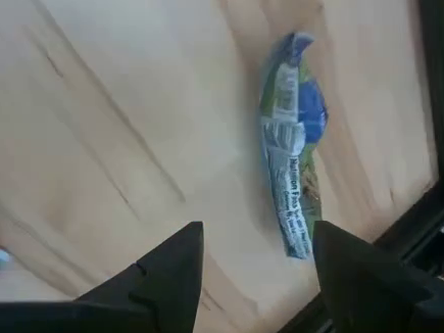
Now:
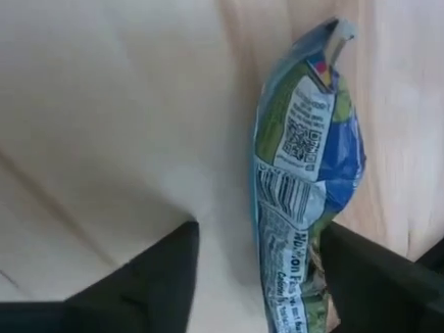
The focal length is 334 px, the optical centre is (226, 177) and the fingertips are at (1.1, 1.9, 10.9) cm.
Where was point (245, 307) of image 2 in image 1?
[268, 241]
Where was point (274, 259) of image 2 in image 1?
[280, 184]
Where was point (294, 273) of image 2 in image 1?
[294, 190]
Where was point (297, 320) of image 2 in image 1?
[302, 231]
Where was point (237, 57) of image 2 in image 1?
[238, 48]
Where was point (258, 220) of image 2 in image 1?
[268, 160]
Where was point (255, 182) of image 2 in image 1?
[263, 135]
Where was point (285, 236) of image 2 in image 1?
[285, 165]
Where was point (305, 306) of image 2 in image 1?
[305, 219]
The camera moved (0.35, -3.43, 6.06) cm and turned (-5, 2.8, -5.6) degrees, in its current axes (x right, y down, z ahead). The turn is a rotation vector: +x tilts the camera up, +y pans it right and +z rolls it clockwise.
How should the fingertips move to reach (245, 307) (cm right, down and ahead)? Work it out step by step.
Match in image 1: (268, 241)
Lens distortion: small
Without the rotation = (268, 241) rotated by (5, -2.8, 5.6) degrees = (246, 214)
Disparity in y = 214 - 307 = -93 px
Pixels from centre = 214 - 177 = 37 px
Depth = (focal length · move down - pixels from centre · move ahead) / disparity = (334 · (-3.43) - 37 · 6.06) / (-93) = (-1145.62 - 224.22) / (-93) = -1369.84 / (-93) = 14.7 cm
Right of the camera = (x - centre x) · depth / focal length = (245 - 226) · 14.7 / 334 = 0.8 cm
Down from the camera = (y - centre y) · depth / focal length = (307 - 177) · 14.7 / 334 = 5.7 cm
Offset = (right, down, depth) - fingertips = (0.8, 5.7, 14.7) - (1.1, 1.9, 10.9) = (-0.3, 3.8, 3.8) cm
Between the fingers? no
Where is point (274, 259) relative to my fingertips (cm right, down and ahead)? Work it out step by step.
Match in image 1: (280, 184)
Lens distortion: small
Without the rotation = (280, 184) rotated by (5, -2.8, 5.6) degrees = (264, 159)
Disparity in y = 159 - 259 = -100 px
Pixels from centre = 159 - 177 = -18 px
Depth = (focal length · move down - pixels from centre · move ahead) / disparity = (334 · (-3.43) - (-18) · 6.06) / (-100) = (-1145.62 - (-109.08)) / (-100) = -1036.54 / (-100) = 10.4 cm
Right of the camera = (x - centre x) · depth / focal length = (274 - 226) · 10.4 / 334 = 1.5 cm
Down from the camera = (y - centre y) · depth / focal length = (259 - 177) · 10.4 / 334 = 2.6 cm
Offset = (right, down, depth) - fingertips = (1.5, 2.6, 10.4) - (1.1, 1.9, 10.9) = (0.4, 0.7, -0.5) cm
Between the fingers? yes
